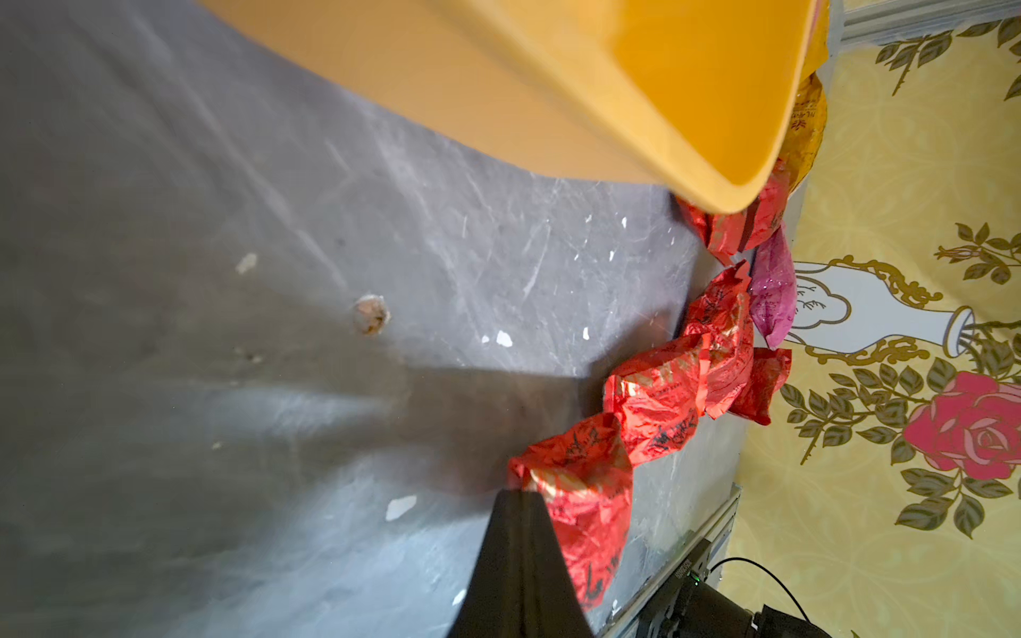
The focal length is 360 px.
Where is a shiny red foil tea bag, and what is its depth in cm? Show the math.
Pixel: (654, 391)
Edge pixels: (647, 351), (685, 442)
Span in pixels = √((685 − 647)² + (442 − 351)²) = 99 px
Physical span ≈ 5.5 cm
Depth = focal length × physical span ÷ span in pixels = 360 × 5.5 ÷ 99 = 20.0 cm
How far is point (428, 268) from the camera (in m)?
0.10
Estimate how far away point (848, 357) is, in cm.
55.2
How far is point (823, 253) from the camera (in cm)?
58.6
